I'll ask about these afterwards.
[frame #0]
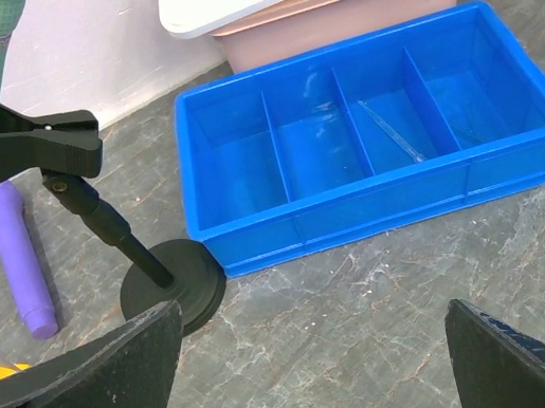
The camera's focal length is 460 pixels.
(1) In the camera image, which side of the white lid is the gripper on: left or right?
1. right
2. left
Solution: 1
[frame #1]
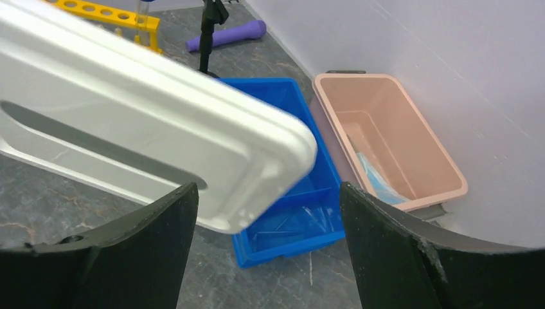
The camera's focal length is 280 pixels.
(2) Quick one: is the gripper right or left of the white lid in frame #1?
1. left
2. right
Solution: 2
